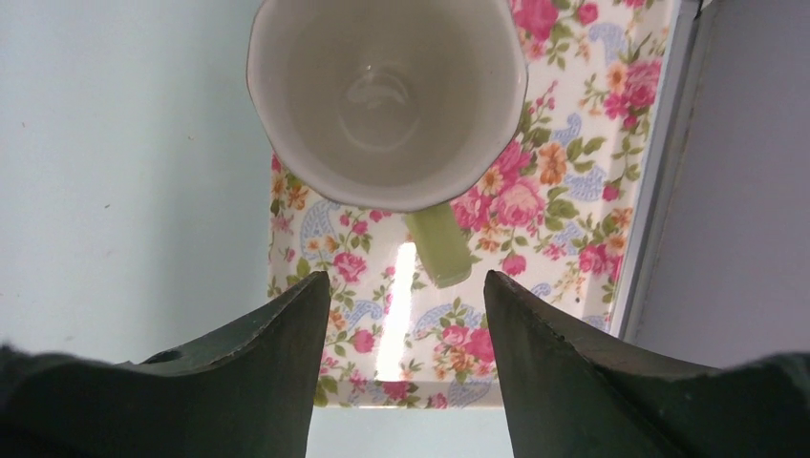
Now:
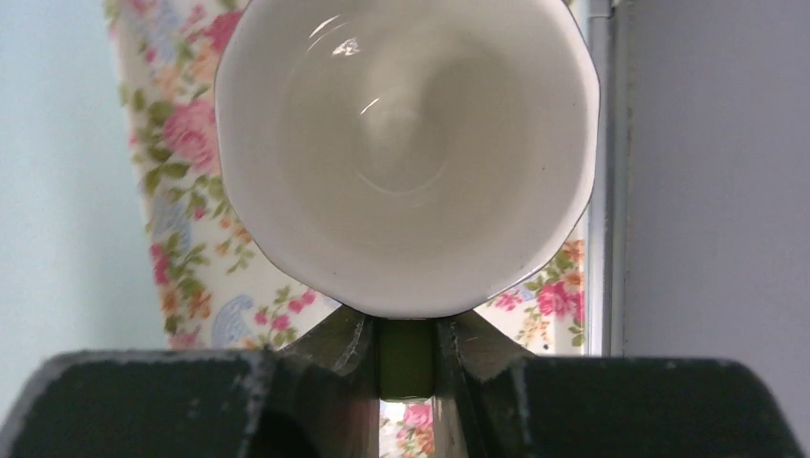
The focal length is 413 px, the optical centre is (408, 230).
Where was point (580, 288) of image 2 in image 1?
[620, 251]
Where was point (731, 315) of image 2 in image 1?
[749, 300]
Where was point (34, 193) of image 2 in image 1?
[187, 74]
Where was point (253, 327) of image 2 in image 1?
[336, 227]
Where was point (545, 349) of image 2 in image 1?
[577, 302]
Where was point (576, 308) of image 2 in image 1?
[613, 269]
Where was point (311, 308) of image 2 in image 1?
[388, 221]
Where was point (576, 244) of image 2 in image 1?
[625, 211]
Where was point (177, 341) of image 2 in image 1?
[277, 221]
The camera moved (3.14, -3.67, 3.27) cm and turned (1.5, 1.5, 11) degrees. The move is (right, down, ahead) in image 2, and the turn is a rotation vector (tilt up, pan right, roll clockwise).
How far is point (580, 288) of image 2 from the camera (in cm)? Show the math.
In image 1: (620, 251)
Lens distortion: small
With the camera's turn undone = (620, 251) rotated by (-1.5, -1.5, -11) degrees = (608, 222)
Parallax in y = 222 - 288 = -66 px
Pixels from centre = 222 - 230 = -8 px
Depth = (focal length × move down - pixels from centre × move ahead) / parallax = (413 × (-3.67) - (-8) × 3.27) / (-66) = (-1515.71 - (-26.16)) / (-66) = -1489.55 / (-66) = 22.6 cm
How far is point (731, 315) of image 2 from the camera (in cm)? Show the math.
In image 1: (749, 300)
Lens distortion: small
With the camera's turn undone = (749, 300) rotated by (-1.5, -1.5, -11) degrees = (740, 245)
Parallax in y = 245 - 315 = -70 px
Pixels from centre = 245 - 230 = 15 px
Depth = (focal length × move down - pixels from centre × move ahead) / parallax = (413 × (-3.67) - 15 × 3.27) / (-70) = (-1515.71 - 49.05) / (-70) = -1564.76 / (-70) = 22.4 cm
